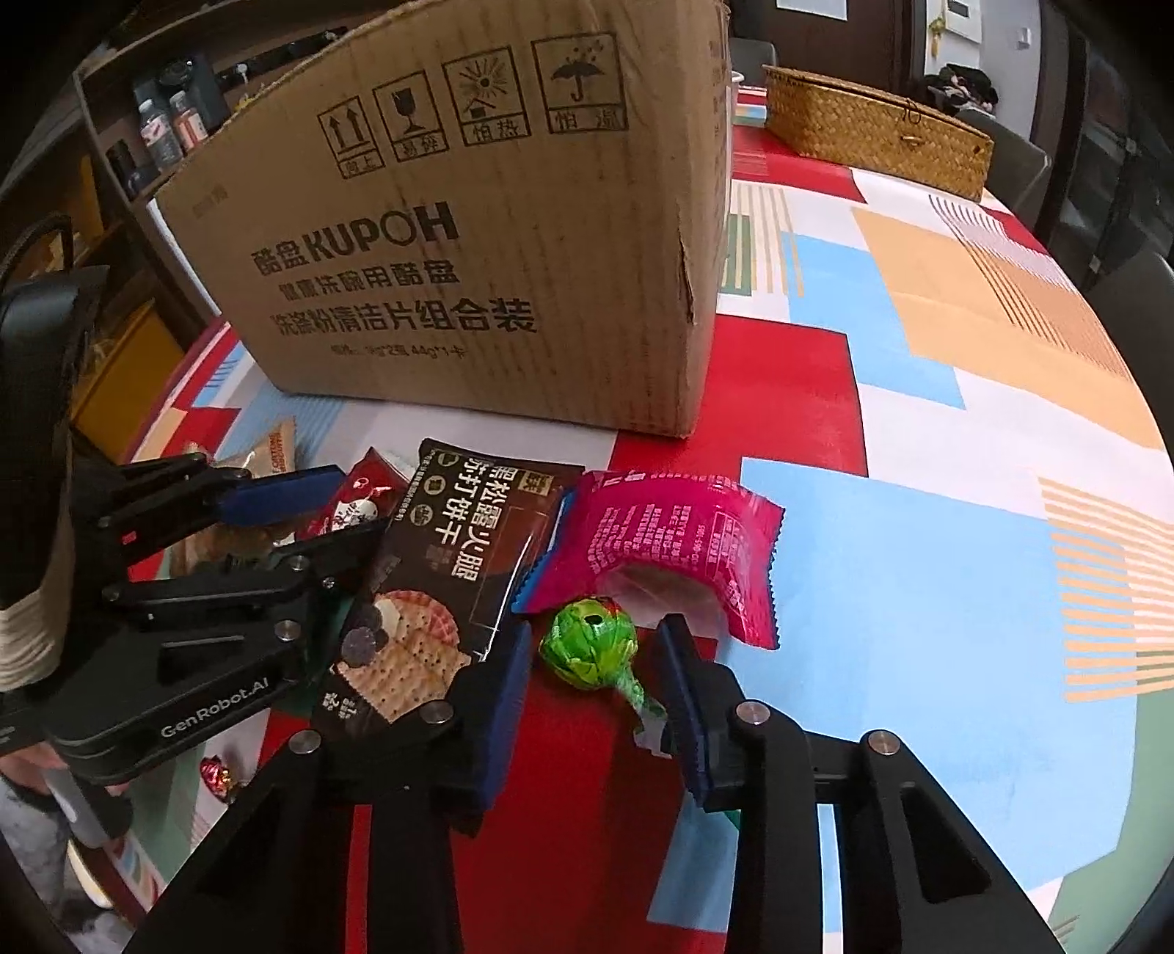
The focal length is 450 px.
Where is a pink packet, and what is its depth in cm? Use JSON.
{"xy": [676, 544], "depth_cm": 10.7}
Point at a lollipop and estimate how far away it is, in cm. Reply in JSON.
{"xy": [588, 650], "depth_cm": 10.9}
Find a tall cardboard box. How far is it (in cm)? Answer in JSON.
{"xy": [478, 221], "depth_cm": 9.7}
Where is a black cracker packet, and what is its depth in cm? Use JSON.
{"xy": [456, 551], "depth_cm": 13.3}
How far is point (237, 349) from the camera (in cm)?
27.4
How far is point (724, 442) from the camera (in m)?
0.161
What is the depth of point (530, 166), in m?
0.080
